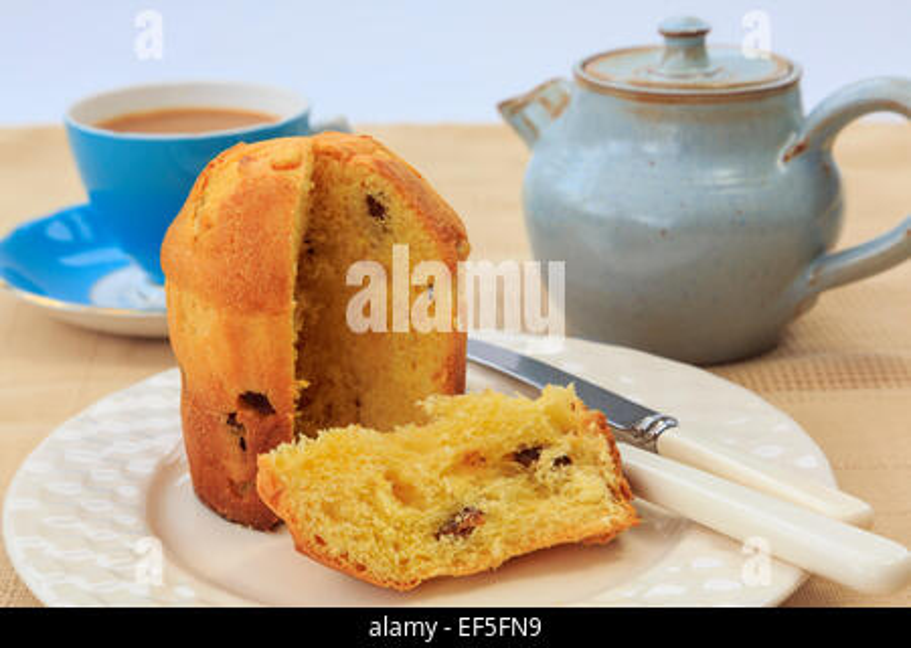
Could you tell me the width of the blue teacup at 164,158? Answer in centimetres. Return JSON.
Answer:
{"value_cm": 8.8}
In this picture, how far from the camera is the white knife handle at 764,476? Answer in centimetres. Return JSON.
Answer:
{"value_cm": 53.2}
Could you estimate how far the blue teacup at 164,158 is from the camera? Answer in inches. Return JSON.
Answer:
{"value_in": 28.0}
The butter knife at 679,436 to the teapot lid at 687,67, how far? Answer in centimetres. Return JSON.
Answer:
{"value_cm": 16.6}
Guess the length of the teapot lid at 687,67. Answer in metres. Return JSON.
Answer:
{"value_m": 0.079}
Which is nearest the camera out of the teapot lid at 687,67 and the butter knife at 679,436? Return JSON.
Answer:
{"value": "butter knife"}
